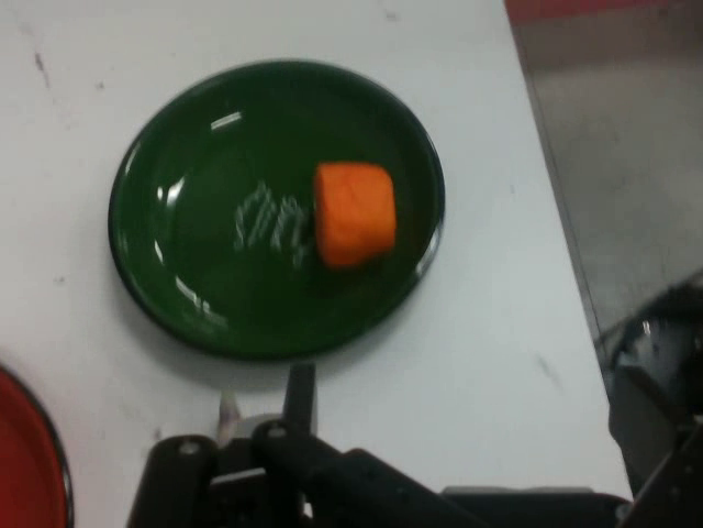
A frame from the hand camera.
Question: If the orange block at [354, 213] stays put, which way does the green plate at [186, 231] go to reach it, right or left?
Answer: right

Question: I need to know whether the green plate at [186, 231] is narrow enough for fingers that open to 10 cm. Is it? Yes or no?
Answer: no

